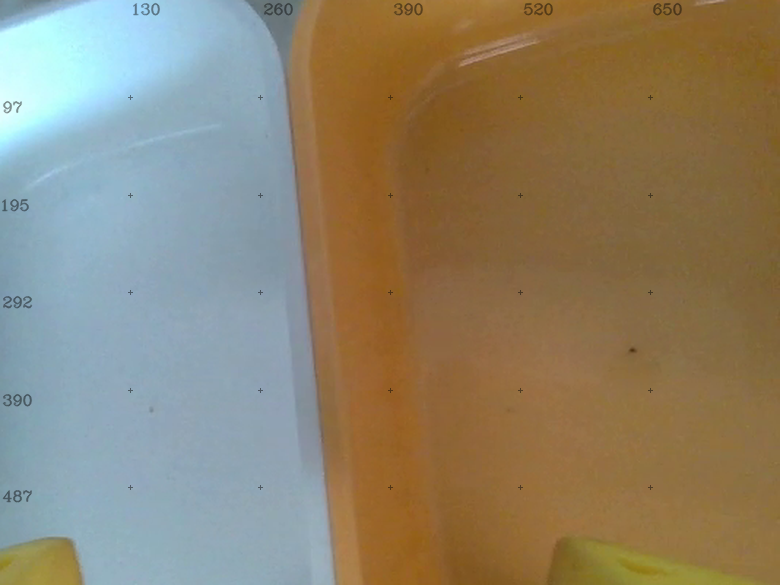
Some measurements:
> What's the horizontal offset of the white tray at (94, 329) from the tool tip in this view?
My estimate is 0.087 metres to the left.
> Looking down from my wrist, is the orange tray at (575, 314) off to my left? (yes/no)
No
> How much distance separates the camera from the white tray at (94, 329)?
It's 0.228 metres away.
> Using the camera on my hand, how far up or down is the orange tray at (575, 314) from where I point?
That's 0.005 metres up, gripper frame.
